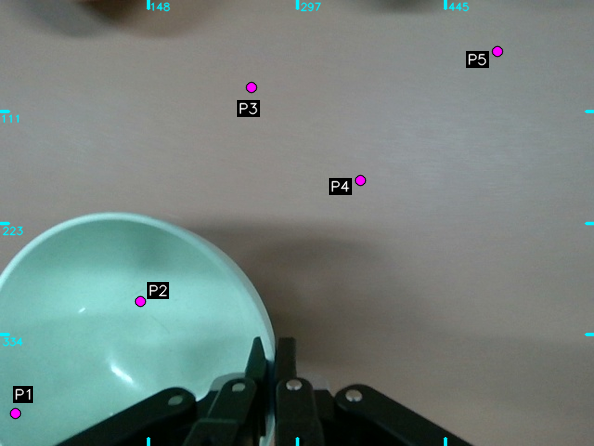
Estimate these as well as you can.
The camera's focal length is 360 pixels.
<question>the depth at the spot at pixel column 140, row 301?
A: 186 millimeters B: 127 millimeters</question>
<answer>A</answer>
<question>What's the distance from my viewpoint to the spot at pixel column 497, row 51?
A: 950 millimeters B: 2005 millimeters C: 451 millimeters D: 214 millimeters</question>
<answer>D</answer>
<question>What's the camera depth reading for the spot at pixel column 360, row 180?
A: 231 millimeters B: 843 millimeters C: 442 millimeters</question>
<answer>A</answer>
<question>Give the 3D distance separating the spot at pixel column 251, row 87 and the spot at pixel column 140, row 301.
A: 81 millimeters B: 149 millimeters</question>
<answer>B</answer>
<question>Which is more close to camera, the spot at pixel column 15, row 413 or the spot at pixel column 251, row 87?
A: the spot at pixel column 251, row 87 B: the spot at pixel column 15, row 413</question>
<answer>B</answer>
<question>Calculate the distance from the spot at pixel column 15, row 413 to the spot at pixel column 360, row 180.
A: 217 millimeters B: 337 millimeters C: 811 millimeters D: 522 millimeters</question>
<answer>A</answer>
